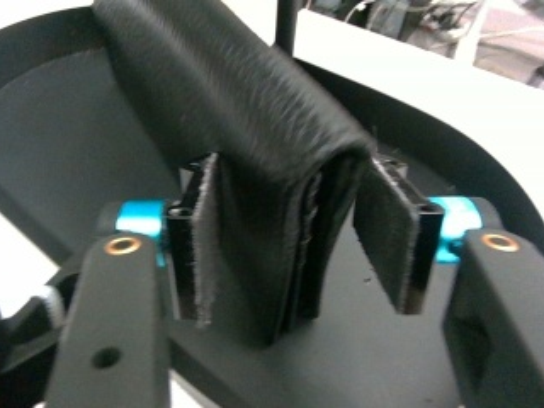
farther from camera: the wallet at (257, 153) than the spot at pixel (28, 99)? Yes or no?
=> no
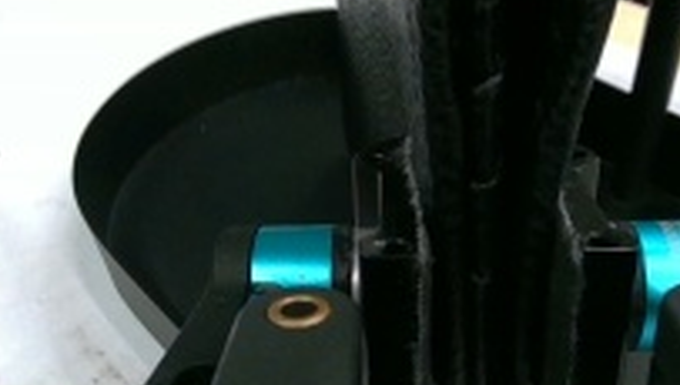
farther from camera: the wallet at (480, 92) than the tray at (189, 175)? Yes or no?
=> no
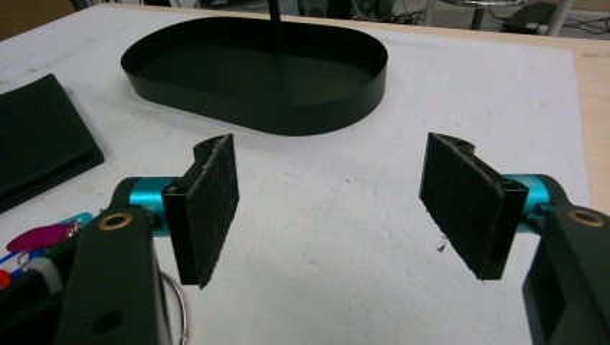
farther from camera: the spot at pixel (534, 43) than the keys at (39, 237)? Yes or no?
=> yes
